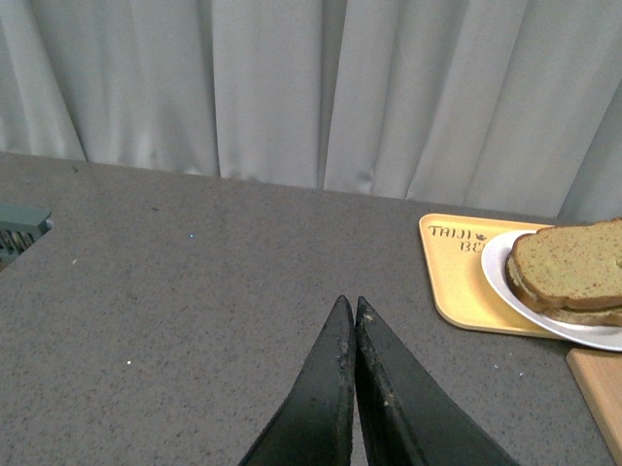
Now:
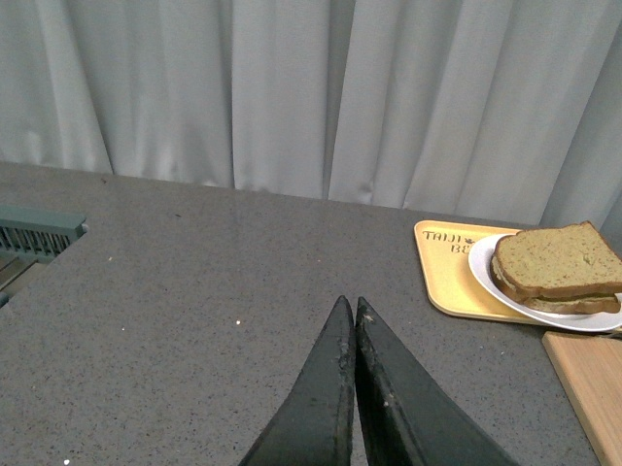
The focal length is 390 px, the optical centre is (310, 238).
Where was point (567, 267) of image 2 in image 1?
[597, 273]
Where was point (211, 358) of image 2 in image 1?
[182, 385]
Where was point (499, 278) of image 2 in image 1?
[516, 283]
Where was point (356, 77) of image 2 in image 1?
[354, 50]
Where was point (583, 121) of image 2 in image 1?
[614, 101]
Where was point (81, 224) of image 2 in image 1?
[45, 220]
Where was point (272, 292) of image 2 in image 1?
[257, 301]
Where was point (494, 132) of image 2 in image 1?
[511, 114]
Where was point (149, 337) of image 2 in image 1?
[111, 358]
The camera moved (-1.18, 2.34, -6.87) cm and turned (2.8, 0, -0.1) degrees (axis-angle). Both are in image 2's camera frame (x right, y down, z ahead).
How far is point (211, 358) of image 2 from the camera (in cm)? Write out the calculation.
In image 1: (182, 385)
Lens distortion: small
Corrected for the turn = (182, 385) rotated by (-2.8, 0, 0.1) degrees = (179, 407)
Parallax in y = 407 - 358 = 49 px
Pixels from centre = 407 - 238 = 169 px
Depth = (focal length * move down - pixels from centre * move ahead) / parallax = (390 * 2.34 - 169 * (-6.87)) / 49 = (912.6 - (-1161.03)) / 49 = 2073.63 / 49 = 42.3 cm
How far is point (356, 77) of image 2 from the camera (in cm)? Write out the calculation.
In image 1: (354, 50)
Lens distortion: small
Corrected for the turn = (354, 50) rotated by (-2.8, 0, 0.1) degrees = (353, 73)
Parallax in y = 73 - 77 = -4 px, too small to triangulate
Depth by eye ~ 60.1 cm
